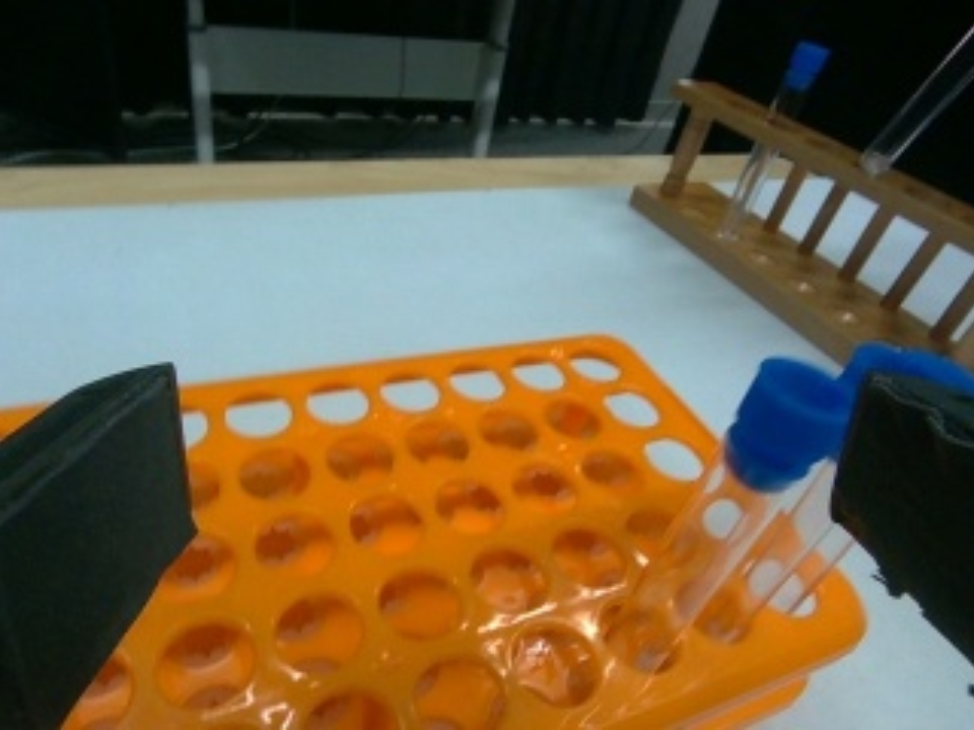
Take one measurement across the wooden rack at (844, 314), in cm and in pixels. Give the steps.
Physical size ≈ 9.2 cm
Edges: (811, 340), (892, 170)
Size in the image = √((892 − 811)² + (340 − 170)²) = 188 px
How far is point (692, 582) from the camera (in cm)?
13.5
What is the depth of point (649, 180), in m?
0.564
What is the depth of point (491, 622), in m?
0.146
